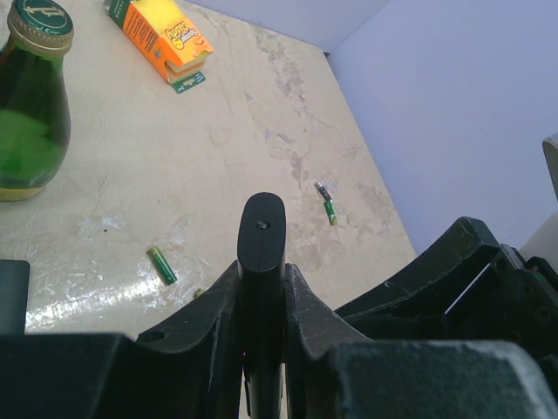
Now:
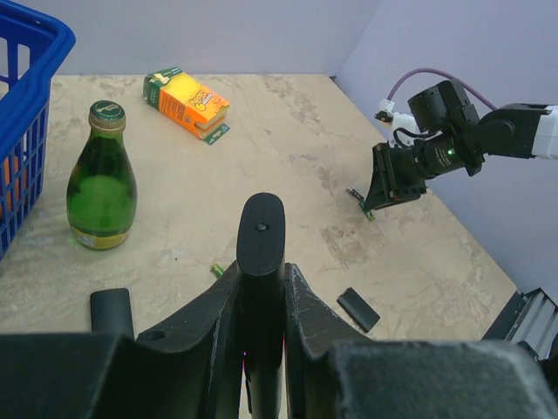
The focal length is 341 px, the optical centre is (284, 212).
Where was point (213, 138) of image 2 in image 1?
[183, 86]
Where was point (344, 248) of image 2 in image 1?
[300, 250]
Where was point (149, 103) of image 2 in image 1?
[111, 16]
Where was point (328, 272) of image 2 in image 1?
hidden
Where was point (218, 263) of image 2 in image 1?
[158, 244]
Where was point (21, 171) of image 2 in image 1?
out of view
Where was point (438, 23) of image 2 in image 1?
[451, 34]
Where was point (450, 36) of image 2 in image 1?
[459, 53]
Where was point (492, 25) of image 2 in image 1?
[502, 57]
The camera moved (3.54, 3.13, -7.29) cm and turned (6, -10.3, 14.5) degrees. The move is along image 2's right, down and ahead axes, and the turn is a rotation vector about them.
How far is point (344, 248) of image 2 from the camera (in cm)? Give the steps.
Same point in image 1: (300, 250)
Lens distortion: small
Without the rotation = (300, 250) rotated by (-6, 10.3, -14.5) degrees = (377, 275)
Parallax in x = 377 - 344 = 33 px
Pixels from centre = 377 - 284 = 93 px
Depth = (focal length * move right - pixels from centre * move ahead) / parallax = (341 * 3.54 - 93 * (-7.29)) / 33 = (1207.14 - (-677.97)) / 33 = 1885.11 / 33 = 57.1 cm
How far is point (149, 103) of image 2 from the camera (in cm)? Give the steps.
Same point in image 1: (111, 16)
Lens distortion: small
Without the rotation = (111, 16) rotated by (-6, 10.3, -14.5) degrees = (154, 109)
Parallax in y = 109 - 103 = 6 px, too small to triangulate
Depth ~ 57.0 cm
